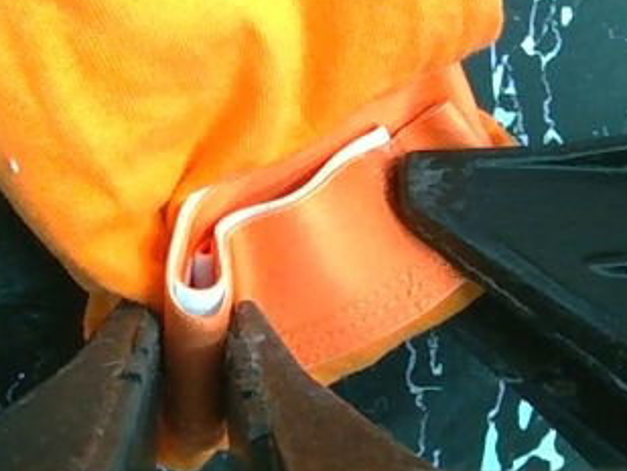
Operator: Any idea how far pixel x=9, y=3 is from pixel x=317, y=120 (centimeters)? Digits only.
Robot: 5.4
Operator: Which is more close to camera, pixel x=396, y=400 or pixel x=33, y=126?
Robot: pixel x=33, y=126
Operator: Distance to pixel x=317, y=120 exceeds distance to pixel x=104, y=153 by how much (centimeters)? Digits only.
Robot: 2.3
Operator: dist pixel x=33, y=126 to pixel x=613, y=396 (centimeters)? Digits only.
Robot: 11.1
Operator: Pixel x=285, y=443 — depth (centimeters)? Digits only.
Robot: 8.5
